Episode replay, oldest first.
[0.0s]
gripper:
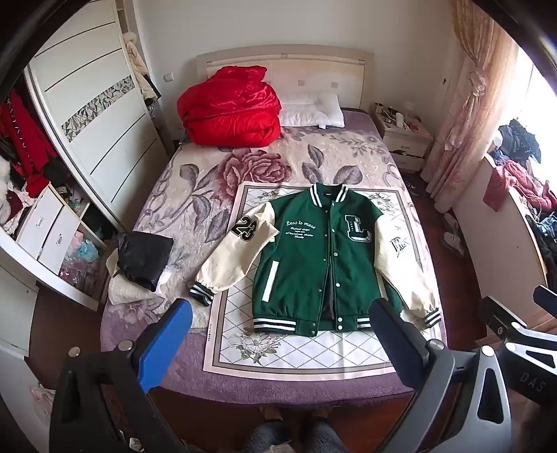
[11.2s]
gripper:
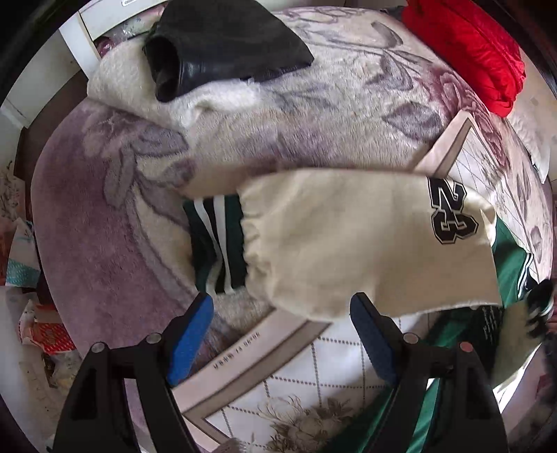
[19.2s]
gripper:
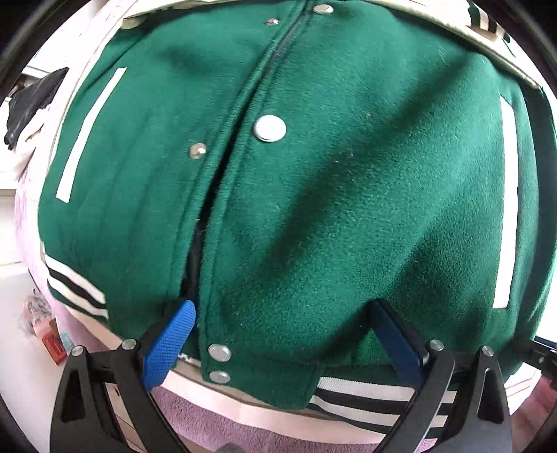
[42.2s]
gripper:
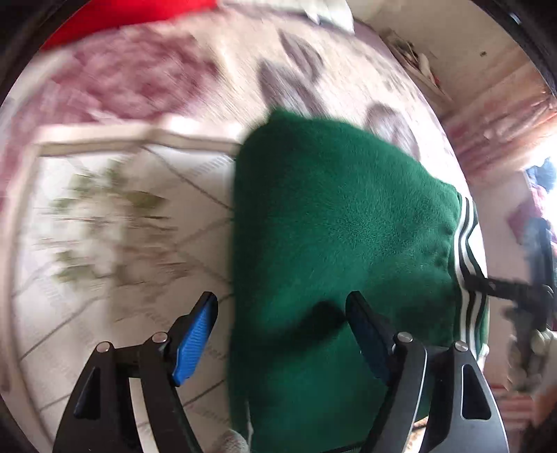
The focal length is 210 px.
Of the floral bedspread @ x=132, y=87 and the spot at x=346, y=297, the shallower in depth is the spot at x=346, y=297.
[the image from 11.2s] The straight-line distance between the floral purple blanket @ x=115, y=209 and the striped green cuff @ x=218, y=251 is 13.6cm.
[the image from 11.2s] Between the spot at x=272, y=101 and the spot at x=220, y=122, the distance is 7.2cm.
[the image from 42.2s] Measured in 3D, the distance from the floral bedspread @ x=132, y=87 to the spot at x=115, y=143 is 9.2cm.
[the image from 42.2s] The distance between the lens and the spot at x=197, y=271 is 13.9cm.
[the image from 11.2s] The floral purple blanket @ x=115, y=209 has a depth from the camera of 18.5cm.
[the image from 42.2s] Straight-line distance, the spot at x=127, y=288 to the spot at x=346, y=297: 14.3cm.
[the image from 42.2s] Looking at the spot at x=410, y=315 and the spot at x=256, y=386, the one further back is the spot at x=410, y=315.
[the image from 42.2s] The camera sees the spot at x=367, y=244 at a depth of 11.3cm.
